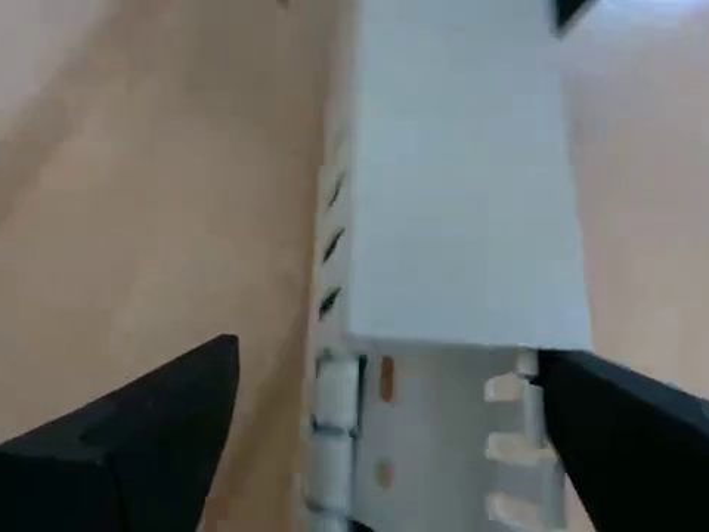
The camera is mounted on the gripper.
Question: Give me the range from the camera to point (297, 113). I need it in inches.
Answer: 6.5

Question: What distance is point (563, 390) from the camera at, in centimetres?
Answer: 8.8

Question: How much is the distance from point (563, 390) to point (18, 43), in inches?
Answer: 7.3

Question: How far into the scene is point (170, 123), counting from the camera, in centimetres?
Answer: 15.5

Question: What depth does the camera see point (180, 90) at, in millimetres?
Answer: 158

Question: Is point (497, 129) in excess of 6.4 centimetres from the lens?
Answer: yes

